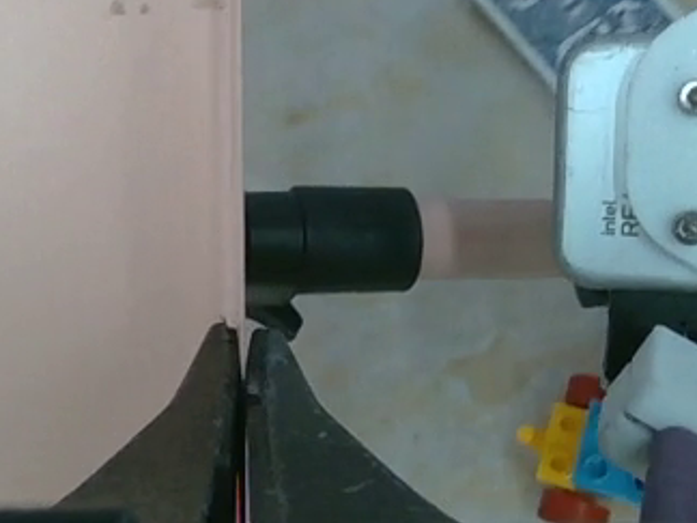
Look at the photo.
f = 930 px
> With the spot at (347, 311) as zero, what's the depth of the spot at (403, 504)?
about -37.4 centimeters
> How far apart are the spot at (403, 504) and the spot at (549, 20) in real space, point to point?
about 40.0 centimeters
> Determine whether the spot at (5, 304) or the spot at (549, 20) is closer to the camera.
the spot at (5, 304)
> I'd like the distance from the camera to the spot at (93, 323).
about 16.3 centimeters
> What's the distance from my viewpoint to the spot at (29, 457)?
about 16.6 centimeters
